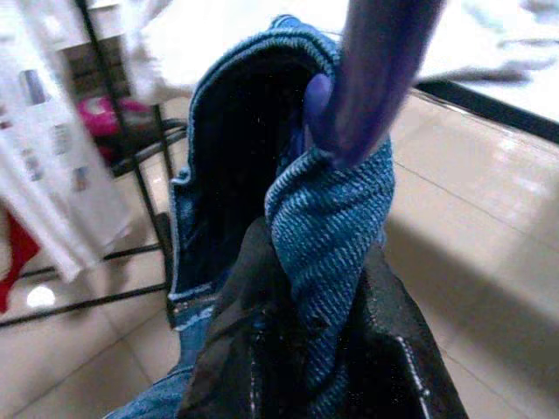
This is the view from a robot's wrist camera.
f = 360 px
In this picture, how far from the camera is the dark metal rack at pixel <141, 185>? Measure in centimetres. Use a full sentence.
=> The dark metal rack at pixel <141, 185> lies at roughly 55.2 cm from the camera.
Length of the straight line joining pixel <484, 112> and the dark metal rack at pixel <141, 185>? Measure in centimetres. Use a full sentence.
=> Measured point to point, pixel <484, 112> and the dark metal rack at pixel <141, 185> are 46.9 cm apart.
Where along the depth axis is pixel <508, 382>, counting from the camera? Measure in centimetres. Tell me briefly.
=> Pixel <508, 382> sits 88.3 cm from the camera.
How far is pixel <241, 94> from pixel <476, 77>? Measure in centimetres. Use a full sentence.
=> Measured in 3D, the distance from pixel <241, 94> to pixel <476, 77> is 30.1 cm.
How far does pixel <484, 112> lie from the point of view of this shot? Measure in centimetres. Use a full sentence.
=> From the viewpoint of this photo, pixel <484, 112> is 29.0 cm away.
